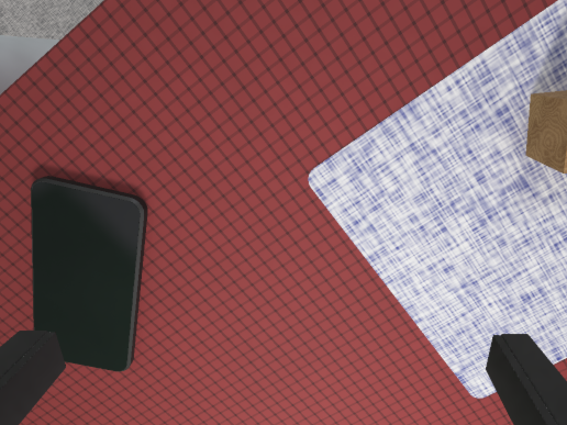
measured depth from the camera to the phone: 24.7cm
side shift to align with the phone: left: 15.4cm
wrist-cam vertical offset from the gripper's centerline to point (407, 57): up: 6.2cm
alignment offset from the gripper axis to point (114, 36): left: 11.0cm, up: 7.4cm
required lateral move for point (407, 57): right
